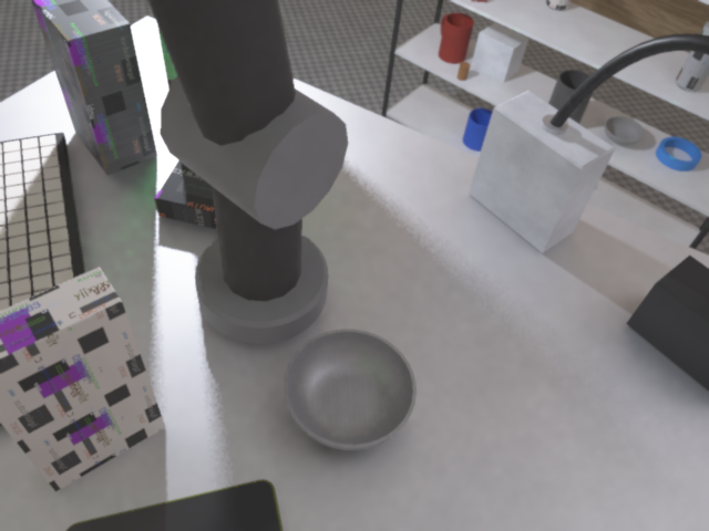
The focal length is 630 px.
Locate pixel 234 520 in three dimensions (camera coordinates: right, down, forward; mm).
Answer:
(-91, 194, 481)

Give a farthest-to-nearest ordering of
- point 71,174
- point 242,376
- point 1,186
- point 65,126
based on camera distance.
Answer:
point 65,126 → point 71,174 → point 1,186 → point 242,376

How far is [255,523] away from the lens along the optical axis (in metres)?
0.480

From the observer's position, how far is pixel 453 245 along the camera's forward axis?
691 millimetres

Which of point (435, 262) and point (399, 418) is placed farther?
point (435, 262)

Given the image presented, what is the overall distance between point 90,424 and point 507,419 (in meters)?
0.345

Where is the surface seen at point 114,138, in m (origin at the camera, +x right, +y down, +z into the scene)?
(-0.262, -0.139, 0.690)

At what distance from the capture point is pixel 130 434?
0.503m

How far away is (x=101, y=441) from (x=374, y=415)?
222 millimetres

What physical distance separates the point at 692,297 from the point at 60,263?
596 mm

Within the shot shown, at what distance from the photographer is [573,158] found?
60.4cm

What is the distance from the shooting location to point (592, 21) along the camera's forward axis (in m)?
1.453

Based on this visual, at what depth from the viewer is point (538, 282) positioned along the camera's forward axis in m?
0.666

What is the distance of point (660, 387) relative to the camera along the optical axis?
0.595 meters

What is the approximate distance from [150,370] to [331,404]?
16.6 centimetres

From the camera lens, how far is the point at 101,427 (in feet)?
1.547

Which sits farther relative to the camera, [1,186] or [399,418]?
[1,186]

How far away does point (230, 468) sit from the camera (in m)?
0.514

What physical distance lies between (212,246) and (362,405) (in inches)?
8.40

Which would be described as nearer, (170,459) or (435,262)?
(170,459)

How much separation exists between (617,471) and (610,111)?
4.105 ft

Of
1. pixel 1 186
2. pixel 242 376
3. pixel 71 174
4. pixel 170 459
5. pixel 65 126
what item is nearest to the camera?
pixel 170 459

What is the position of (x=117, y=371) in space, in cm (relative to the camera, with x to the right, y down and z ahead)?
(-16.4, 7.3, 43.8)
